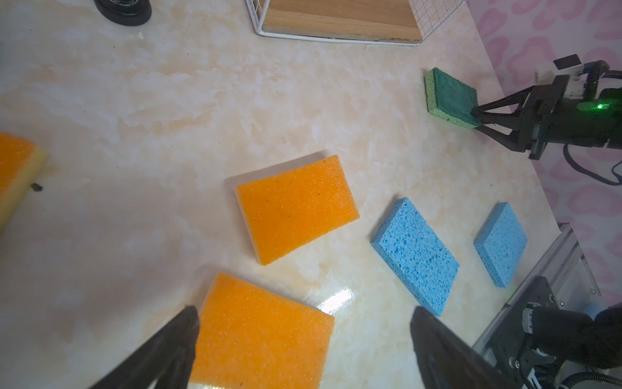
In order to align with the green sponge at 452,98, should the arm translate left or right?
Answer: Right.
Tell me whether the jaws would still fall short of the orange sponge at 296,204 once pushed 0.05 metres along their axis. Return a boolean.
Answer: True
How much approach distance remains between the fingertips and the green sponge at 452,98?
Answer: 331 millimetres.
